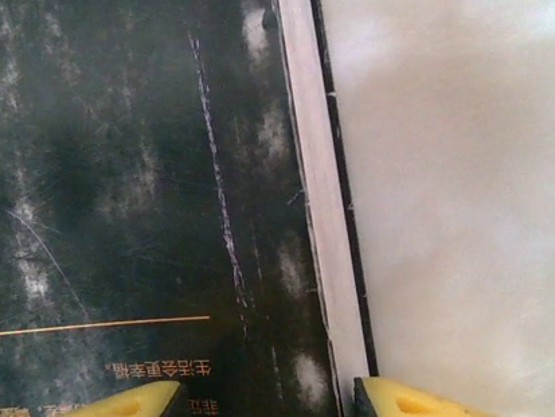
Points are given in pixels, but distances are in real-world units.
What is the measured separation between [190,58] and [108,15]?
0.060 ft

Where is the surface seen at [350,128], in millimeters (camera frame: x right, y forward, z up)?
(13, 92, 14)

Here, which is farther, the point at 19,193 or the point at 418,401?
the point at 19,193

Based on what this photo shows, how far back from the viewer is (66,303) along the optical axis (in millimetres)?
105

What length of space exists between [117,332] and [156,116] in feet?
0.14

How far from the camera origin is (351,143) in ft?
0.30

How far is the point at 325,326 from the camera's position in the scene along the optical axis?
0.09m

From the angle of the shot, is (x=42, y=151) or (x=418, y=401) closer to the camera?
(x=418, y=401)

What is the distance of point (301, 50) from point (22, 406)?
9.3cm

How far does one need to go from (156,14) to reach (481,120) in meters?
0.06

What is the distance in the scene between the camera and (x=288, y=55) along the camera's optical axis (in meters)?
0.09

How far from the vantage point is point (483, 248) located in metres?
0.09

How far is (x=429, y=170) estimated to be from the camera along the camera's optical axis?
0.296 feet

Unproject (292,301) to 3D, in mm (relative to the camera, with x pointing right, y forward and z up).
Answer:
(3, 94, -17)

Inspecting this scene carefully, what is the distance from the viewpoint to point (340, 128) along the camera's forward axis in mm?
93

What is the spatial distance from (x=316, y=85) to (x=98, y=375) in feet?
0.23

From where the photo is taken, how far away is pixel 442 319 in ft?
0.31

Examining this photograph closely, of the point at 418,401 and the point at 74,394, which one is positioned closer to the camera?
the point at 418,401

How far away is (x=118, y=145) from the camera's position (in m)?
0.10

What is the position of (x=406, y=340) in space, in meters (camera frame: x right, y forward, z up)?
(0.023, 0.096, -0.024)
